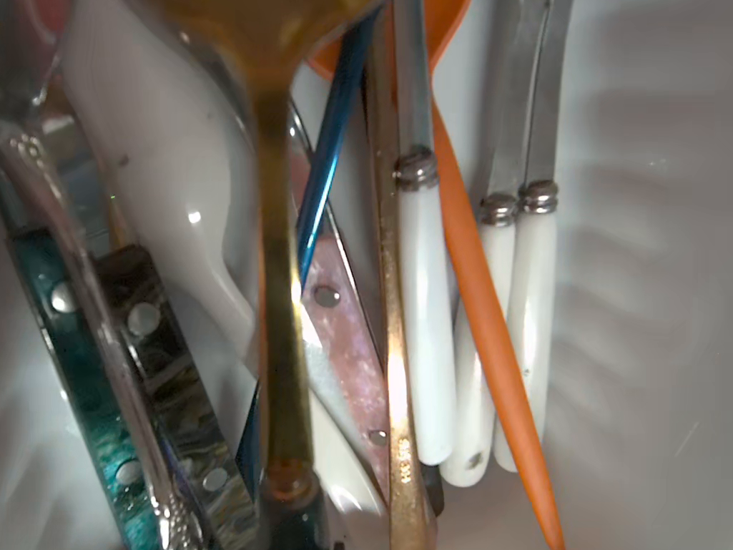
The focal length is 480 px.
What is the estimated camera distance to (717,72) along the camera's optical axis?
103mm

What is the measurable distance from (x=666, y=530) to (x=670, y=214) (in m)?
0.074

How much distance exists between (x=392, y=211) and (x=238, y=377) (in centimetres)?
5.8

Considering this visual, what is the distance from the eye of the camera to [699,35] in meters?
0.105

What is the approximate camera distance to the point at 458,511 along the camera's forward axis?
6.33 inches

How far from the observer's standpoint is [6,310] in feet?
0.313

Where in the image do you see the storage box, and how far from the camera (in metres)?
[732,218], 0.105 metres

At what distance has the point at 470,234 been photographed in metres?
0.114

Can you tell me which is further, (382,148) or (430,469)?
(430,469)

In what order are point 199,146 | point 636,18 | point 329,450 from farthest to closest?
point 329,450, point 636,18, point 199,146

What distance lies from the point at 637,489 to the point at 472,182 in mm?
87

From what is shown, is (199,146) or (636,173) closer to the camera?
(199,146)

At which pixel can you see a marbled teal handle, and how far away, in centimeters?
(91, 367), 9.2 centimeters

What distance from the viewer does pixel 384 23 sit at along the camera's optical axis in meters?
0.094

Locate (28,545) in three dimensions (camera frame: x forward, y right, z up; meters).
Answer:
(0.093, -0.075, -0.056)

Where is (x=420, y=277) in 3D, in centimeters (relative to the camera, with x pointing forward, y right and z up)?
(11.3, 1.2, -0.1)

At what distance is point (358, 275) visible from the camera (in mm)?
113

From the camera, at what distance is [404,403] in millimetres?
125

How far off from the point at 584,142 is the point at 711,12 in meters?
0.031
